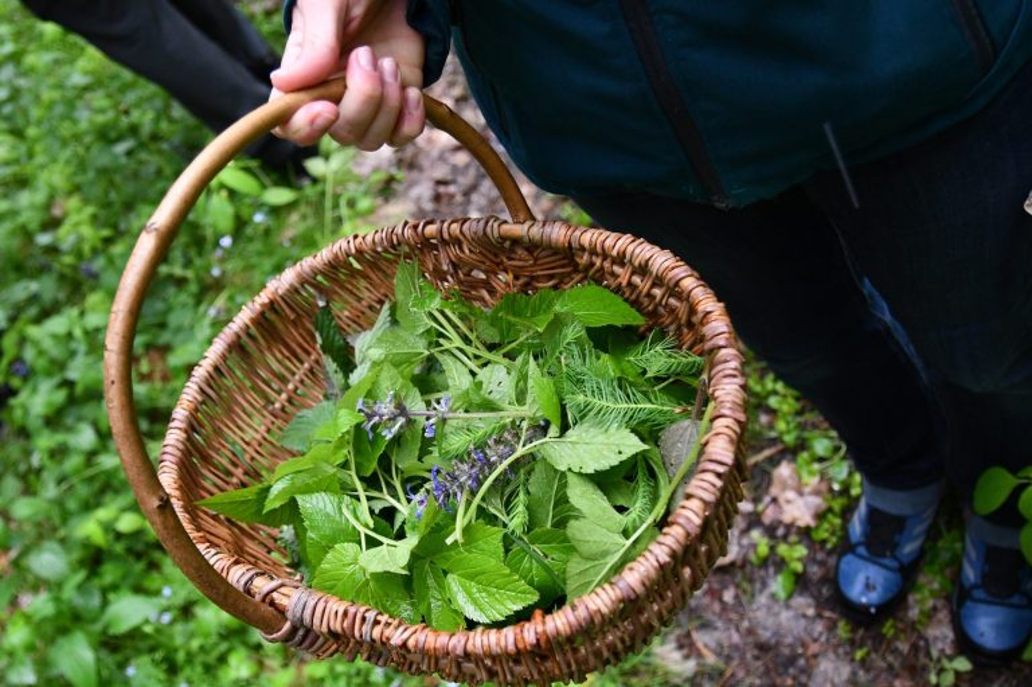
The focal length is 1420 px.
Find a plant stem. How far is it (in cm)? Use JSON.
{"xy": [492, 481], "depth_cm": 96.3}
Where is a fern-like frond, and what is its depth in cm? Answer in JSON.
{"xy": [612, 397], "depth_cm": 94.4}
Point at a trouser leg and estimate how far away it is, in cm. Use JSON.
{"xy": [802, 319], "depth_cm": 114.8}
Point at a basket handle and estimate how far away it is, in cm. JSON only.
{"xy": [140, 285], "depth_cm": 86.3}
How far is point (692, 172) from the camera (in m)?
0.97
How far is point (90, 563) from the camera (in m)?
1.63
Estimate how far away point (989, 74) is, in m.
0.90
